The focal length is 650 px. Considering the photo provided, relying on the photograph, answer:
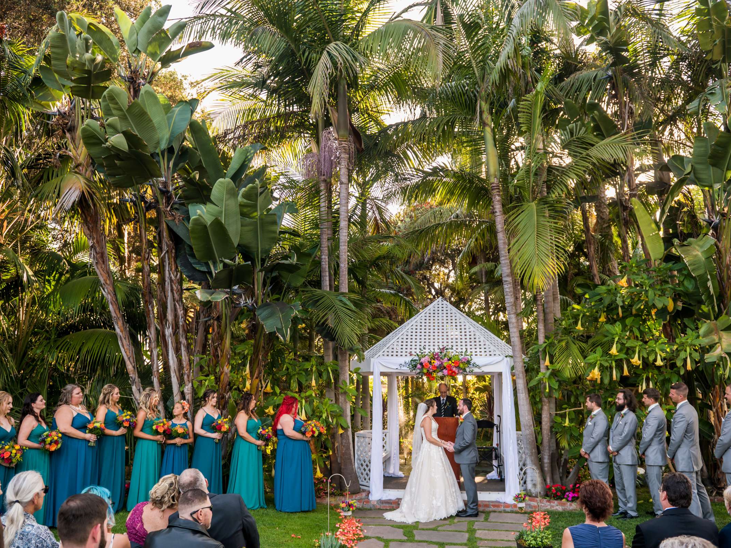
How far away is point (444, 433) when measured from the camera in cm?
1013

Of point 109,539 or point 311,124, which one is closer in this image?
point 109,539

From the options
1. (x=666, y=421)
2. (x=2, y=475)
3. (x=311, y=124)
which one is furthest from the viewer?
(x=311, y=124)

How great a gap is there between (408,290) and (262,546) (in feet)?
39.5

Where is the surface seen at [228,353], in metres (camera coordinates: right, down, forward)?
(-1.97, 1.14, 9.31)

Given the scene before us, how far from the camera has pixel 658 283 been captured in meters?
9.01

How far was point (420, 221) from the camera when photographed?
14.5 m

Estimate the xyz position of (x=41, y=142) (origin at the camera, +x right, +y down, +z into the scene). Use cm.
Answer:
(-505, -206, 1010)

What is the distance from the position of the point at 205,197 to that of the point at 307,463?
4041 mm

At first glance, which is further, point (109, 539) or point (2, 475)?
point (2, 475)

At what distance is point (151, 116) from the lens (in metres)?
8.37

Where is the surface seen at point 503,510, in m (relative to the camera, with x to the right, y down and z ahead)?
(1.96, 3.36, 9.17)

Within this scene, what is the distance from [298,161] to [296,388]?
4.87 metres

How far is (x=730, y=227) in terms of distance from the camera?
8680 mm

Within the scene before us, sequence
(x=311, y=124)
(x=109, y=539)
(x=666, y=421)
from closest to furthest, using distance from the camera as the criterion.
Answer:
(x=109, y=539), (x=666, y=421), (x=311, y=124)

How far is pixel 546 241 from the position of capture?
9.03 meters

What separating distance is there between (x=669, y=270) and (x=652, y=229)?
24.4 inches

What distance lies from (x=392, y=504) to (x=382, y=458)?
2.21ft

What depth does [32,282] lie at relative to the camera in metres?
9.09

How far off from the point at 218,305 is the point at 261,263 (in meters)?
0.98

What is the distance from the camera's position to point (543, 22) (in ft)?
28.3

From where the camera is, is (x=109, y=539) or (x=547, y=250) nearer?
(x=109, y=539)

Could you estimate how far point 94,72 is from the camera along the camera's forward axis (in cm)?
824
